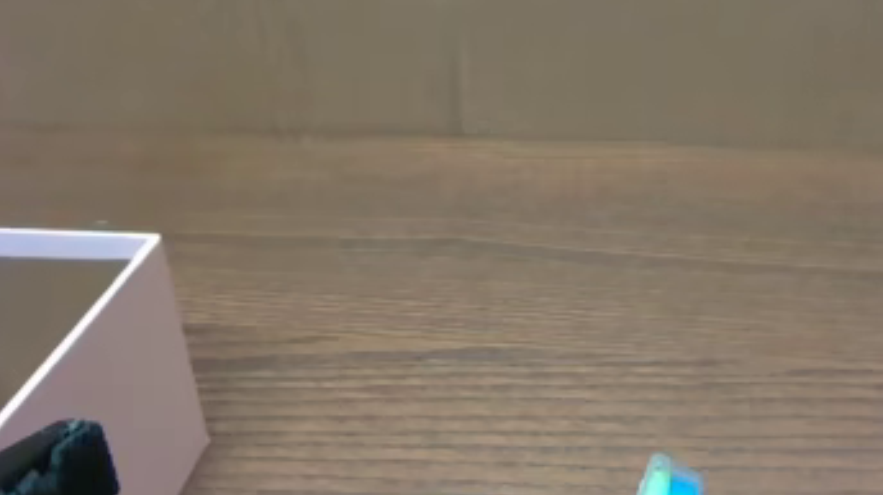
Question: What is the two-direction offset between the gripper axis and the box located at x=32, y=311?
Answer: Move 19.0 centimeters to the left and 12.3 centimeters down.

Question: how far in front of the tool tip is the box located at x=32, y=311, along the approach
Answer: Around 20.9 centimeters forward.

